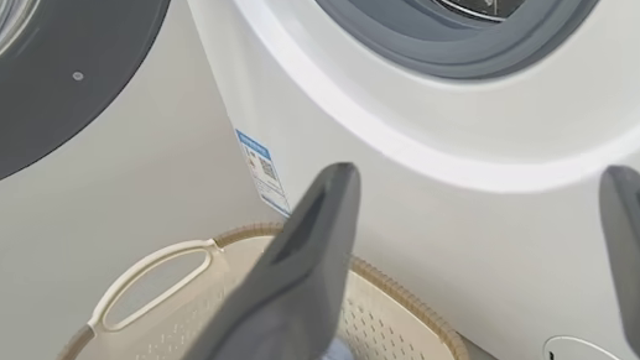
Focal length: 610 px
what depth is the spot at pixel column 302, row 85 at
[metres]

~0.534 metres.

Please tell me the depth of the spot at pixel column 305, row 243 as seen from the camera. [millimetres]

~89 millimetres.

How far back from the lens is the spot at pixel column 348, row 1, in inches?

~17.9 inches.

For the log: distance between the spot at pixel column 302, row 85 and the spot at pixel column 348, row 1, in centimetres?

~10.1 centimetres.

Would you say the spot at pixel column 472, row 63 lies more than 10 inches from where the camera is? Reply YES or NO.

YES.

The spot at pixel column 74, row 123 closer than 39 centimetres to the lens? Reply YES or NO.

NO.

